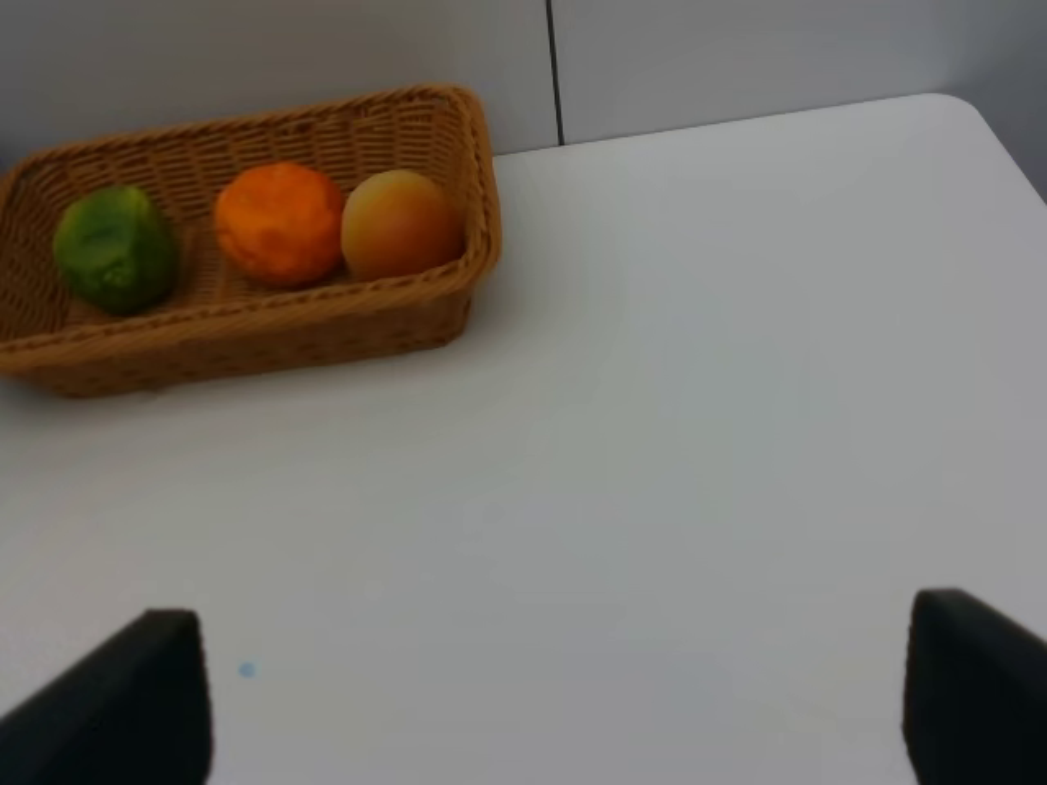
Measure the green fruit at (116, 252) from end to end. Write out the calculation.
Real size ≈ 6.7 cm
Edges: (88, 196), (144, 307)
Apparent size = √((144 - 88)² + (307 - 196)²) = 124 px
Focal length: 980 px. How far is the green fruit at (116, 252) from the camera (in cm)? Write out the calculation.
Depth = focal length · real size / apparent size = 980 · 6.7 / 124 = 53.0 cm
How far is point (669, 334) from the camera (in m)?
0.54
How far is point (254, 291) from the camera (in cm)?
58.9
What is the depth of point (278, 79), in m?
0.62
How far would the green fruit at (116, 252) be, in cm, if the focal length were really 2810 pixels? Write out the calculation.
Depth = focal length · real size / apparent size = 2810 · 6.7 / 124 = 151.8 cm
